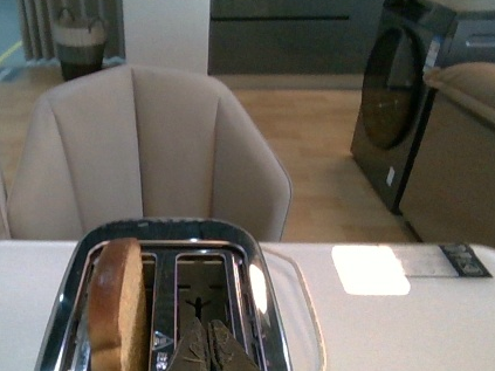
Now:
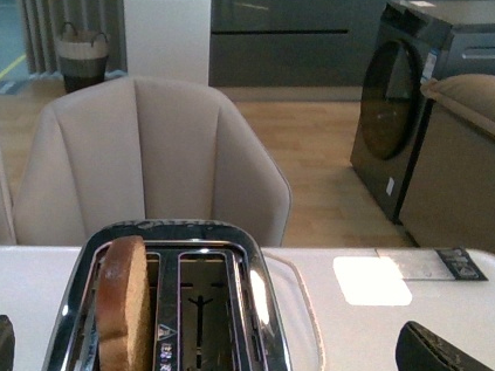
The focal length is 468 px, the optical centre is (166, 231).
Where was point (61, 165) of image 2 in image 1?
[56, 157]
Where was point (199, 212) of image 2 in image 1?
[198, 204]
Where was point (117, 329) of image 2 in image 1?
[110, 340]
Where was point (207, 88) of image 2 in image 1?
[206, 77]
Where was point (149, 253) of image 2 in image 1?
[145, 254]
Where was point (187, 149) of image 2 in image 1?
[186, 140]
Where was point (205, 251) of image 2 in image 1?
[203, 252]
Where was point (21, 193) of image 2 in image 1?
[15, 186]
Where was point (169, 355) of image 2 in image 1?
[164, 365]
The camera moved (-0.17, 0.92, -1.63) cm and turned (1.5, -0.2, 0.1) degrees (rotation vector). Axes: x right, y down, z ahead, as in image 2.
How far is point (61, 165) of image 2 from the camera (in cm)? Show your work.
In image 1: (56, 157)
Lens distortion: small
With the camera's turn undone = (56, 157) rotated by (-1.5, 0.2, -0.1) degrees = (58, 170)
Shift in y = 170 − 165 = 5 px, too small to triangulate
Depth ≈ 82.0 cm
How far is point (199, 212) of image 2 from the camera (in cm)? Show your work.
In image 1: (198, 204)
Lens distortion: small
With the camera's turn undone = (198, 204) rotated by (-1.5, 0.2, -0.1) degrees = (200, 216)
Shift in y = 216 − 212 = 4 px, too small to triangulate
Depth ≈ 91.6 cm
